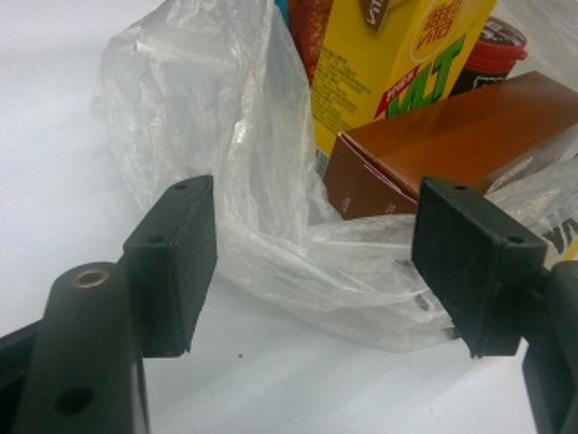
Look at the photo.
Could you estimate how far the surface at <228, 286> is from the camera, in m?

Roughly 0.165 metres.

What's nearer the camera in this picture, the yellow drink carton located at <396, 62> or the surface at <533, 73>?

Should be the yellow drink carton located at <396, 62>.

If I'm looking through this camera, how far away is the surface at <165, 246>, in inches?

The camera is 2.9 inches from the surface at <165, 246>.

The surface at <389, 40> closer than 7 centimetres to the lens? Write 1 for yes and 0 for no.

0

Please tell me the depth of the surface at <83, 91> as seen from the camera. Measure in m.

0.242 metres or so.

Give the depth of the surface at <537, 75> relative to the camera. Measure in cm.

Maybe 25.5 centimetres.

